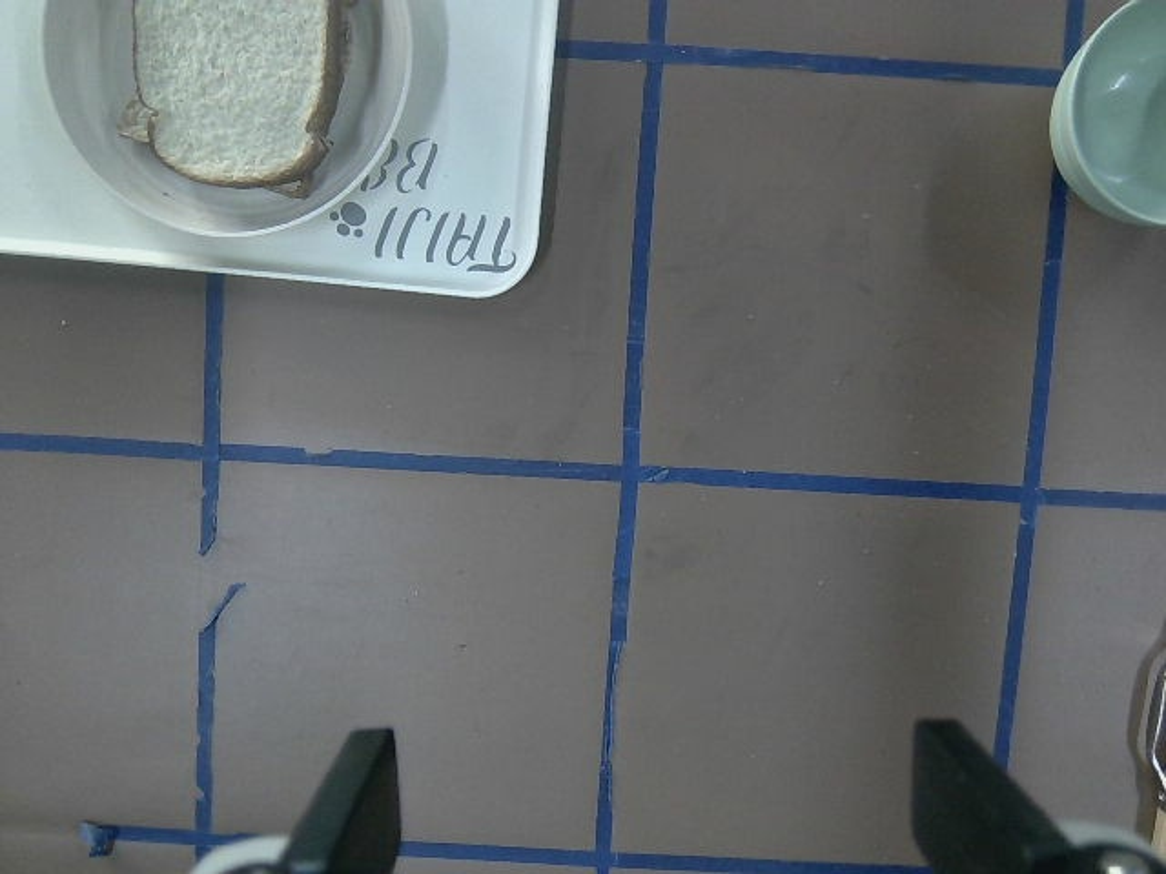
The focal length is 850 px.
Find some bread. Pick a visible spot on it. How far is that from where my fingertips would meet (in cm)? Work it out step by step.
Where the fingertips would meet: at (649, 742), depth: about 16.0 cm
Bread: at (232, 104), depth: about 44.3 cm
Ahead = object depth - fingertip depth = 44.3 - 16.0 = 28.3 cm
Right of the fingertips: about -19.7 cm
Down from the fingertips: about -23.2 cm
Total distance = sqrt(ahead^2 + right^2 + down^2) = sqrt(28.3^2 + (-19.7)^2 + (-23.2)^2) = 41.6 cm
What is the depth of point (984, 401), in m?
0.50
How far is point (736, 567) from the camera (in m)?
0.51
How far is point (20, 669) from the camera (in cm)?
50.6
